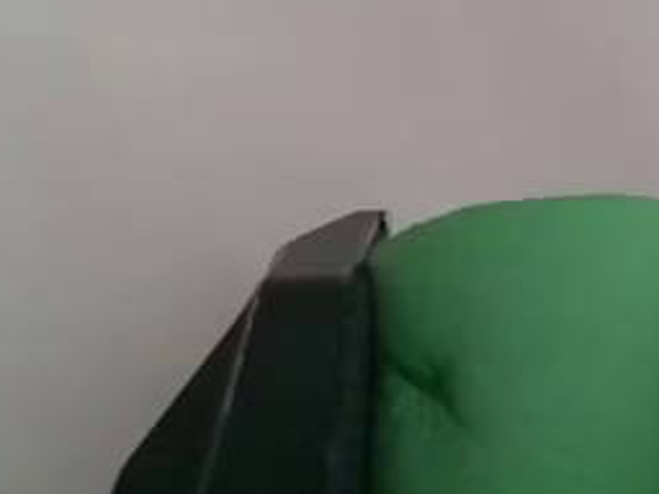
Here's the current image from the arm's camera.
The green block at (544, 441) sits sixty-eight millimetres from the camera.
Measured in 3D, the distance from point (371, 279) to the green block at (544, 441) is nineteen millimetres.
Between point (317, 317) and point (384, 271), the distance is ten millimetres.
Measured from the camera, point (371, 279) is eighty millimetres away.
